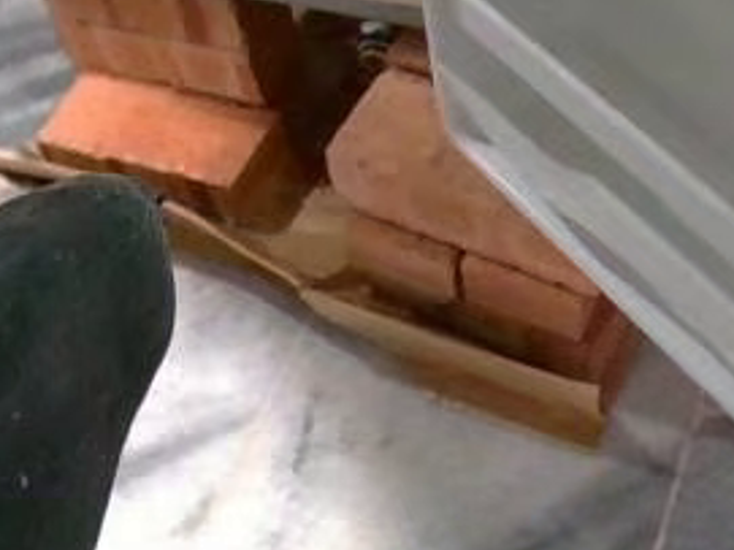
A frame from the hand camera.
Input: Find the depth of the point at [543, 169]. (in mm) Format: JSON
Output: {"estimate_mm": 566}
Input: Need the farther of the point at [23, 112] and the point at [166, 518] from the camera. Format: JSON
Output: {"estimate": "point at [23, 112]"}
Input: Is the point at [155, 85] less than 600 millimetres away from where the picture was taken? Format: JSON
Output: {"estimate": false}
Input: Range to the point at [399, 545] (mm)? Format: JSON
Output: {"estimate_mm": 814}
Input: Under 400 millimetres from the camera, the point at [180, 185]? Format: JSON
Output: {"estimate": false}
